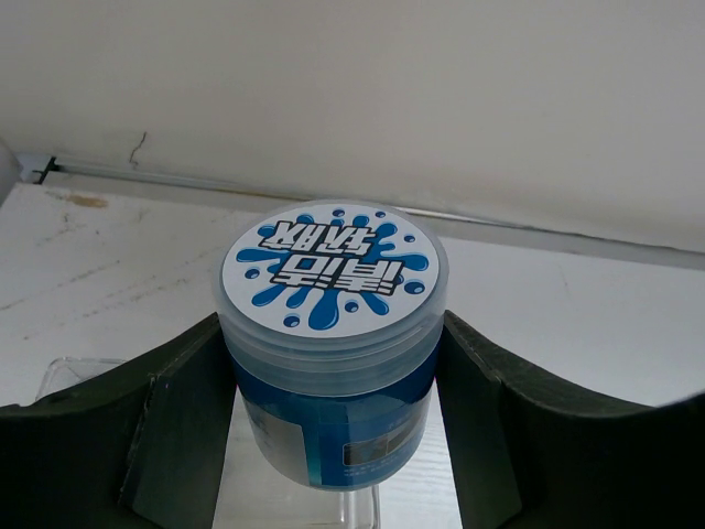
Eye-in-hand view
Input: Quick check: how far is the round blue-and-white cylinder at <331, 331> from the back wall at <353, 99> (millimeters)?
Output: 223 mm
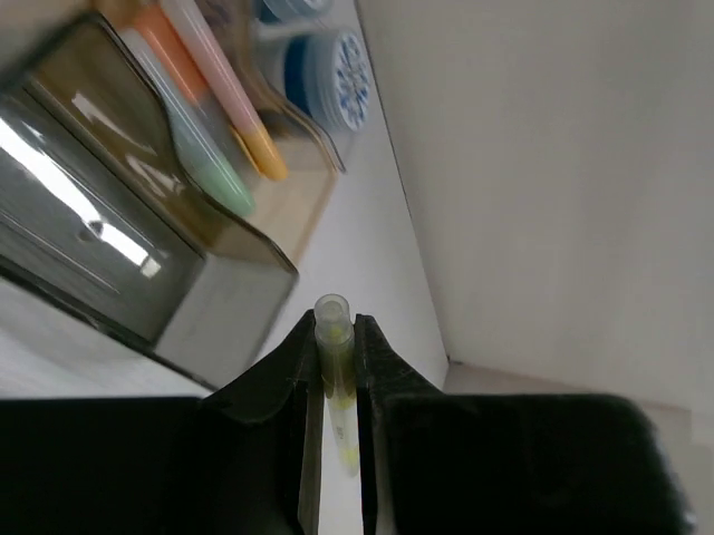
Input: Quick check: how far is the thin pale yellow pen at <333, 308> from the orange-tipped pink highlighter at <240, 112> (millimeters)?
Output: 170 mm
